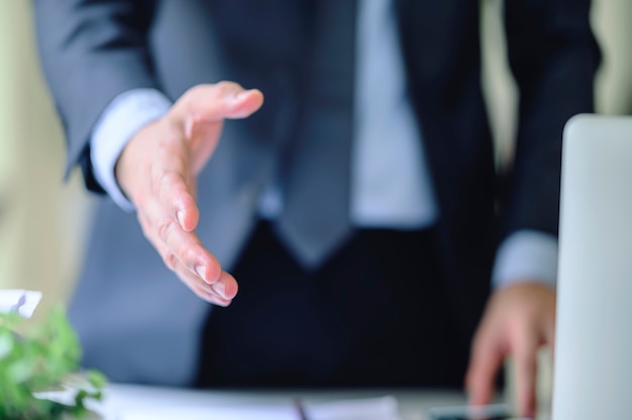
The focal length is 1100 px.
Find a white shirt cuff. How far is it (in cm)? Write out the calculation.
Pixel: (121, 133)
Edge pixels: (101, 186), (142, 89)
Apparent span = √((142 - 101)² + (186 - 89)²) = 105 px
Real span ≈ 10.0 cm
Distance from the camera = focal length × real span / apparent span = 1100 × 10.0 / 105 = 104.8 cm
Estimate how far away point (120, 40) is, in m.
1.126
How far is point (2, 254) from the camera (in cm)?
165.6
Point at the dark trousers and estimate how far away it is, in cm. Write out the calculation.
Pixel: (337, 319)
Edge pixels: (204, 329), (448, 309)
Apparent span = √((448 - 204)² + (329 - 309)²) = 245 px
Real span ≈ 30.7 cm
Distance from the camera = focal length × real span / apparent span = 1100 × 30.7 / 245 = 137.8 cm
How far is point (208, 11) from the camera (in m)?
1.268
